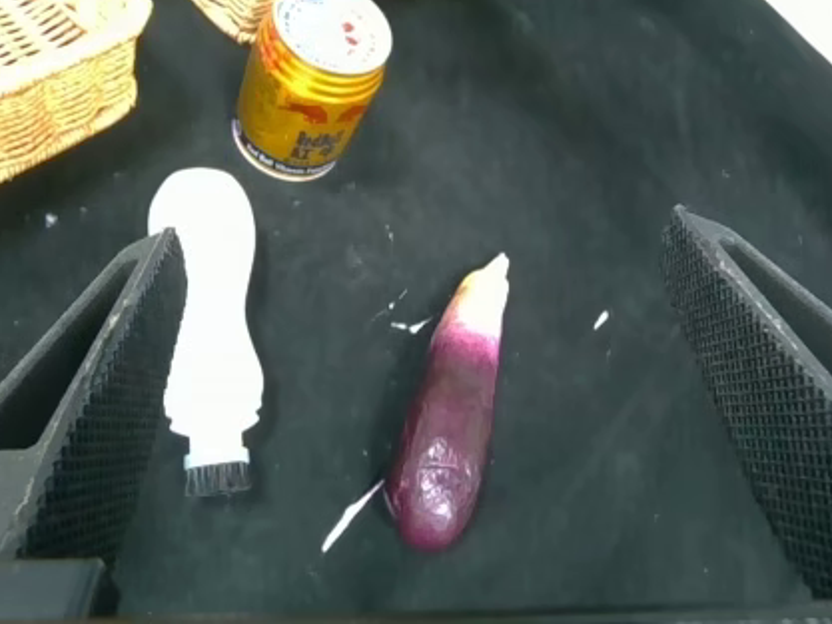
Reading the scene left to right like a line of text, which comes first, the purple eggplant at (455,403) or the white brush at (208,337)?

the white brush

Which side of the purple eggplant at (455,403) needs a block so the white brush at (208,337) can't slide sideways into it, left or right, from the camera's view?

left

